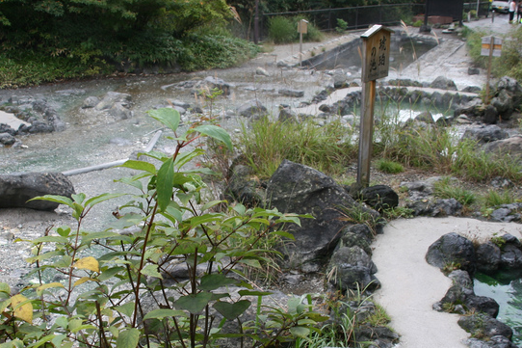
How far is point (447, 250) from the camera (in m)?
4.395
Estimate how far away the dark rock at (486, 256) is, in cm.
456.6
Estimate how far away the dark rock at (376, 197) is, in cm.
509.4
